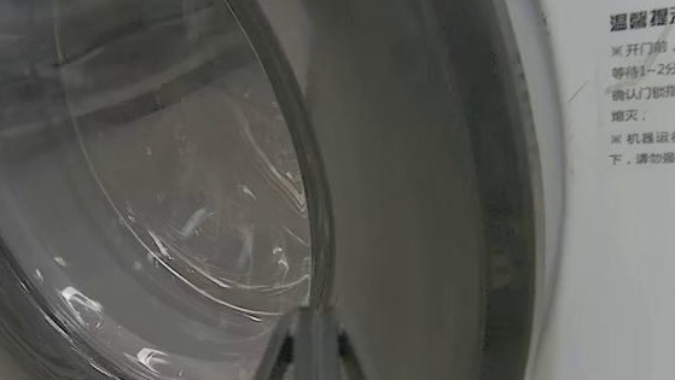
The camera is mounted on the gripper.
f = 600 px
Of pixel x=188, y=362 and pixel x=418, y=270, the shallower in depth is pixel x=418, y=270.
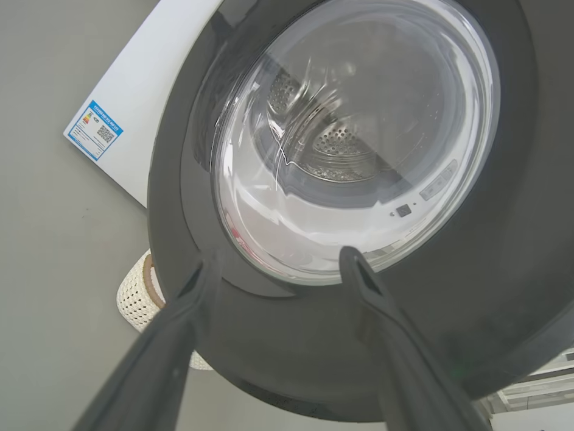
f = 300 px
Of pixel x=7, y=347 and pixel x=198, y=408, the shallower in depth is pixel x=7, y=347.
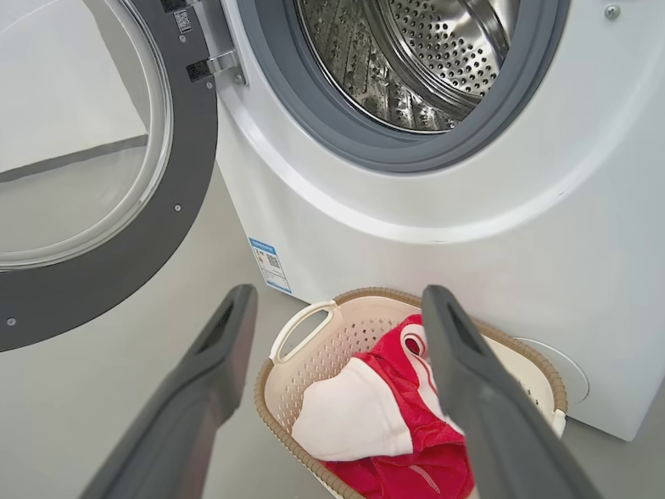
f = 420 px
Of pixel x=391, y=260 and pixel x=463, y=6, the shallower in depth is pixel x=391, y=260.
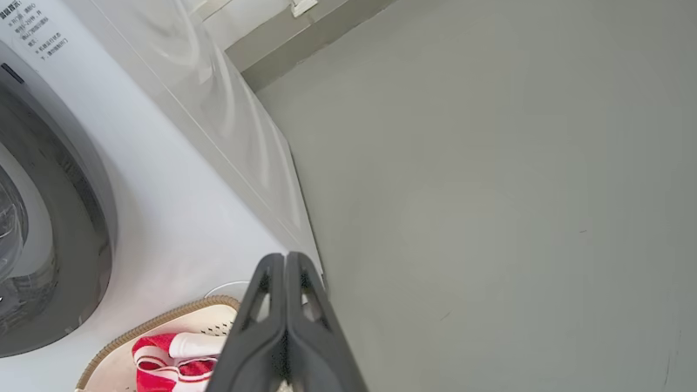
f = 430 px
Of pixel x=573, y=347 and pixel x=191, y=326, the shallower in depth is pixel x=573, y=347.
